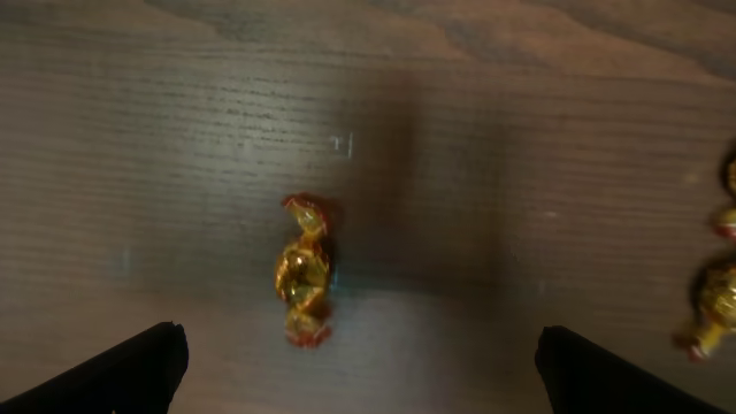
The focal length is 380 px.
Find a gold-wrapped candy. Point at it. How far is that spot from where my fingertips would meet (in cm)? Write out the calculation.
Where the fingertips would meet: pixel (367, 326), depth: about 9.9 cm
Gold-wrapped candy: pixel (303, 274), depth: about 13.1 cm
Forward = object depth - fingertip depth = 13.1 - 9.9 = 3.2 cm
Right of the fingertips: about -2.2 cm
Down from the fingertips: about -0.8 cm
Straight-line distance = sqrt(forward^2 + right^2 + down^2) = sqrt(3.2^2 + (-2.2)^2 + (-0.8)^2) = 4.0 cm
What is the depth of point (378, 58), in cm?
13.1
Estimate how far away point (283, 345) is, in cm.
14.8
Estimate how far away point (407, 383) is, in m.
0.152
